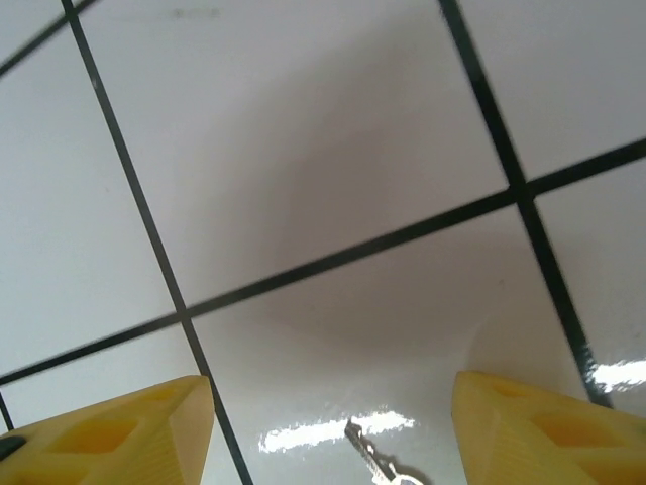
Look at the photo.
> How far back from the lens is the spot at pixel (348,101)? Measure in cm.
9.9
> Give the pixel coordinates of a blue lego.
not found
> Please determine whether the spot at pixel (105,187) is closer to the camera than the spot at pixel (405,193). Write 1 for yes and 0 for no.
0
